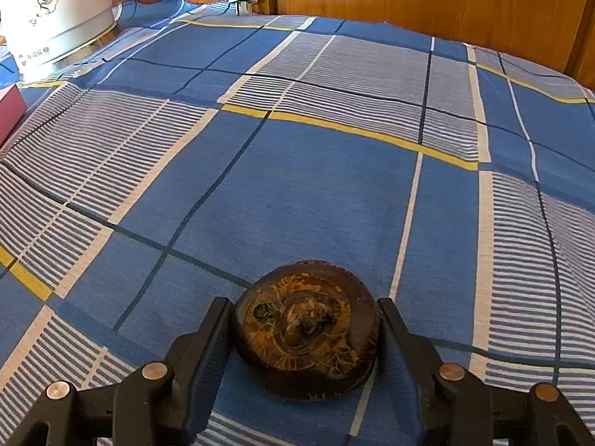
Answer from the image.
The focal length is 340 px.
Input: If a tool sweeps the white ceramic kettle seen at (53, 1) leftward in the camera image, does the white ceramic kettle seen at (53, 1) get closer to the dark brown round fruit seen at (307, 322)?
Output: no
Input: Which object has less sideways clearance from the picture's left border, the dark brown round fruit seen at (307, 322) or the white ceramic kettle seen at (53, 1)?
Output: the white ceramic kettle
